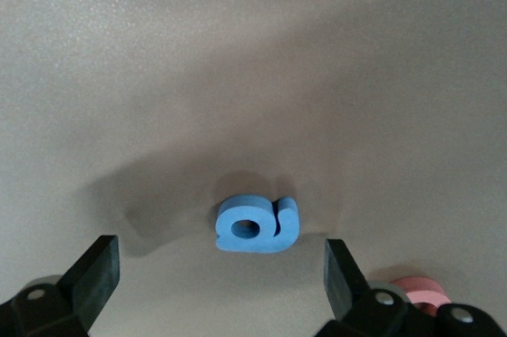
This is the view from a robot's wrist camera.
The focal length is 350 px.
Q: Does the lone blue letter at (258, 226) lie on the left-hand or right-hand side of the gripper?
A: right
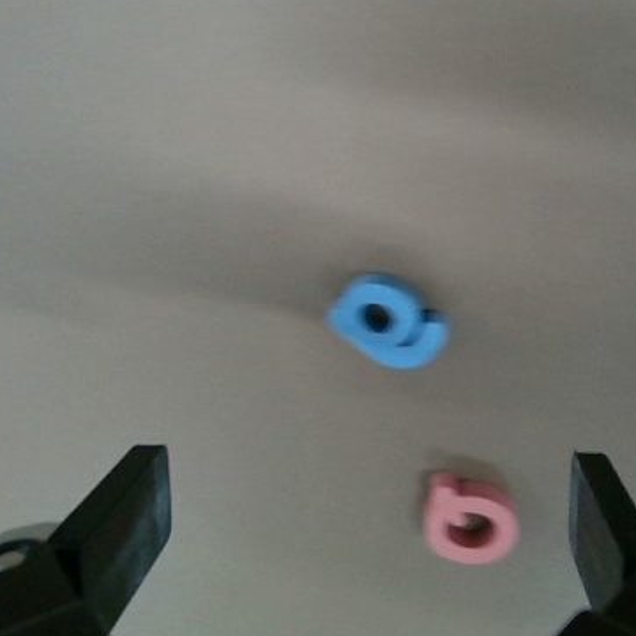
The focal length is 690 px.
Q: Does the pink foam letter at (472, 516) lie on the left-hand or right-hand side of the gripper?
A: right
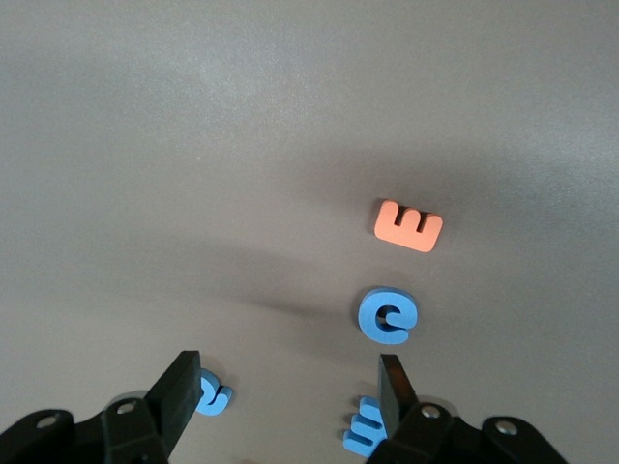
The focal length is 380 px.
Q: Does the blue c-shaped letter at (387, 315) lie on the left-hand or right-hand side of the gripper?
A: right
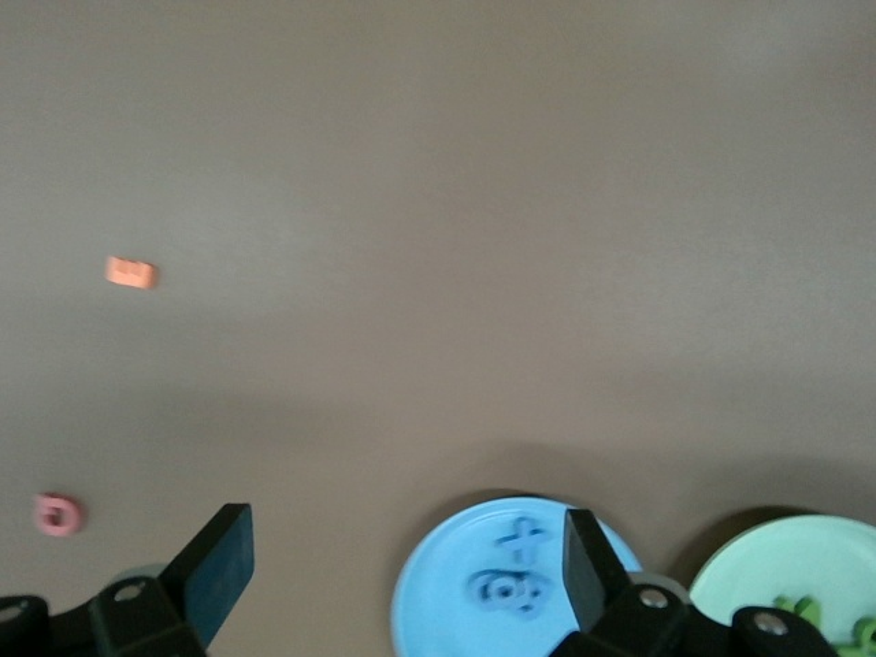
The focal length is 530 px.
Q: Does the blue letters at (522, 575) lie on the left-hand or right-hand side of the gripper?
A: right
